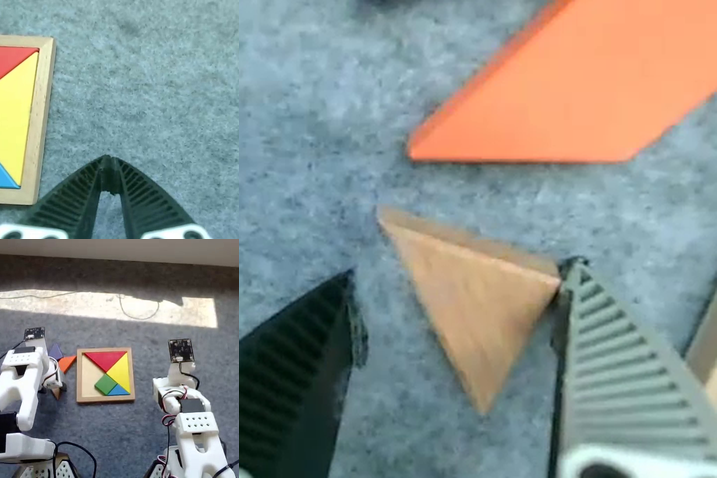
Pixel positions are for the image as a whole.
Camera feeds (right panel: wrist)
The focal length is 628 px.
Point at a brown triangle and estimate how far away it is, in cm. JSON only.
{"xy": [473, 292], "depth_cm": 10.9}
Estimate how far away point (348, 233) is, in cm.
11.3
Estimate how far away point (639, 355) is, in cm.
9.5
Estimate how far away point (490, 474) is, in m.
0.139
